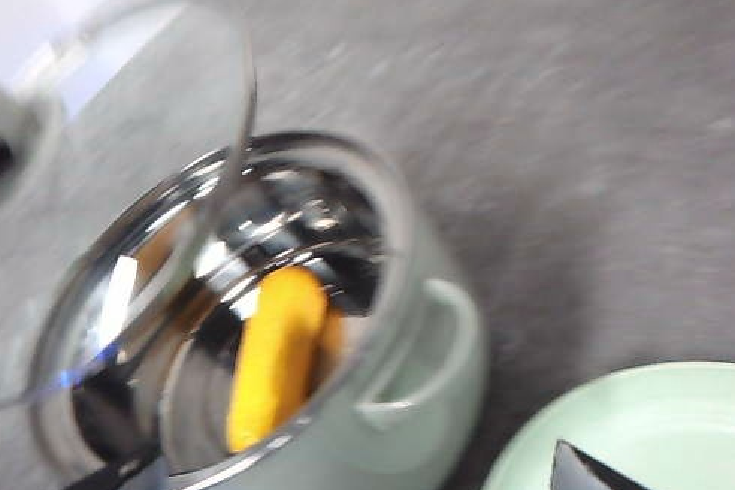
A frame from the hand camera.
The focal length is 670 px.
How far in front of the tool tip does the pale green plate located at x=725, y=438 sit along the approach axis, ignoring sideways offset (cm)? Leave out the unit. 17.1
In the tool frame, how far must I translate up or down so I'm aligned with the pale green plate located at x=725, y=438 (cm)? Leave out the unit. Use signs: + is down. 9.6
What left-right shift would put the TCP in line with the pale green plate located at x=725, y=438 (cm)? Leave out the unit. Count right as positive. 17.8
